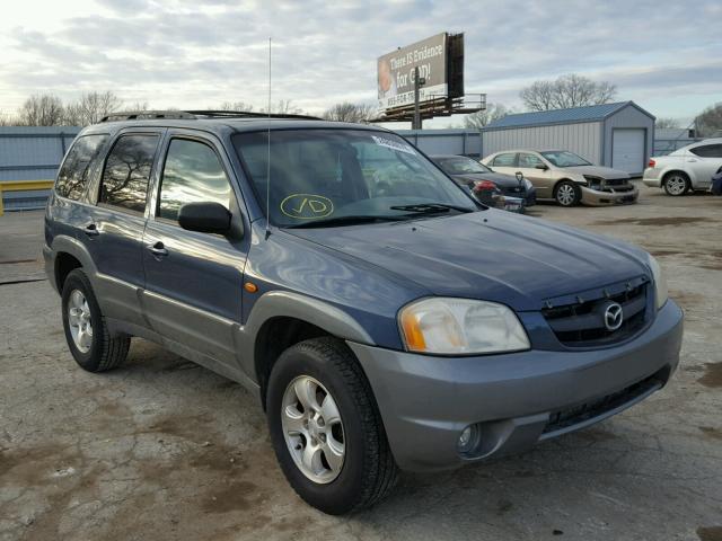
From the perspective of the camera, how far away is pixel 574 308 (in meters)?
2.87

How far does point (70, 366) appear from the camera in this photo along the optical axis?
530 cm

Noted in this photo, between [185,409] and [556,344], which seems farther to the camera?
[185,409]

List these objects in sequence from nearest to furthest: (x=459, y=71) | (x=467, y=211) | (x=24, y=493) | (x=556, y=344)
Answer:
1. (x=556, y=344)
2. (x=24, y=493)
3. (x=467, y=211)
4. (x=459, y=71)

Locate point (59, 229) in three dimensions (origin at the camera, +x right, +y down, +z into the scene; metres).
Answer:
(-2.16, -0.29, 5.16)

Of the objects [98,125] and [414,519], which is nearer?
[414,519]

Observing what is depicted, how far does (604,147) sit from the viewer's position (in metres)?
27.0

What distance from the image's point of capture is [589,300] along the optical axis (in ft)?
9.48

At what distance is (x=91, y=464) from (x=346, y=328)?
1721 millimetres

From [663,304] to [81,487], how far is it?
9.50 ft

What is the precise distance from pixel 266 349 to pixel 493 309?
3.92 feet

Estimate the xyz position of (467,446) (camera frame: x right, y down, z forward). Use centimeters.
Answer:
(41, 67, 274)

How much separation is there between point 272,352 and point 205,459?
0.75 m

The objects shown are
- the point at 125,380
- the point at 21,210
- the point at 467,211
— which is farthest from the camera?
the point at 21,210

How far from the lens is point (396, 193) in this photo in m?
4.03

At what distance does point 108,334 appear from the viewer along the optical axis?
15.9 ft

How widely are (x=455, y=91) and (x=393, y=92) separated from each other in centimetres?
682

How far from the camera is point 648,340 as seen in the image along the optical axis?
307cm

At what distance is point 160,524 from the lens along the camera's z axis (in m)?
3.06

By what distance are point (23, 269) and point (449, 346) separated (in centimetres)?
860

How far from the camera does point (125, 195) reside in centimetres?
448

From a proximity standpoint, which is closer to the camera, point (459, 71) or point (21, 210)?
point (21, 210)

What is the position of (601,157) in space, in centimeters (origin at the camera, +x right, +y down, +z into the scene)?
(903, -425, 2700)
